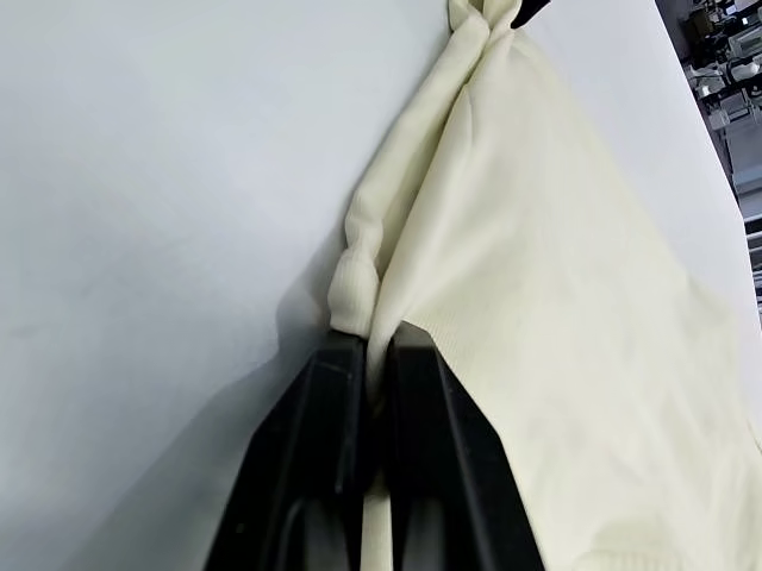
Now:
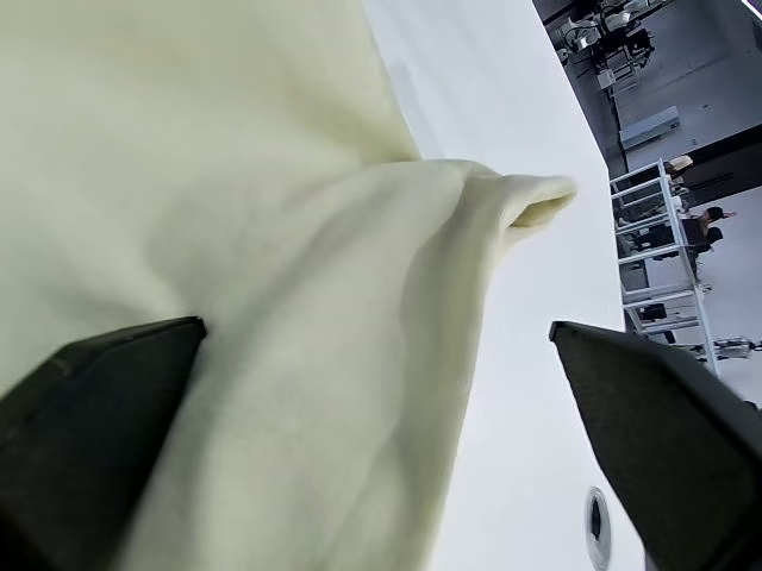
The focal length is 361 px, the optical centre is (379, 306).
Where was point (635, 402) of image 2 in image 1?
on the gripper
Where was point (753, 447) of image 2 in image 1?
on the gripper
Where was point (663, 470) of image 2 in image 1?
on the gripper
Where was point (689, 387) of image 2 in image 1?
on the gripper
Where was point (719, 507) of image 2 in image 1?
on the gripper
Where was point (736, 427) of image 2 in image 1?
on the gripper
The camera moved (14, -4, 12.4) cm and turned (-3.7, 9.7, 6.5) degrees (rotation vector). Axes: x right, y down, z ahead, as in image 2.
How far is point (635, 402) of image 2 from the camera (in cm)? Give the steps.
Same point in image 1: it moves with the camera, so can't triangulate
Depth ≈ 6.8 cm
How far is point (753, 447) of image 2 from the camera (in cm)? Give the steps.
Same point in image 1: it moves with the camera, so can't triangulate
Depth ≈ 4.7 cm
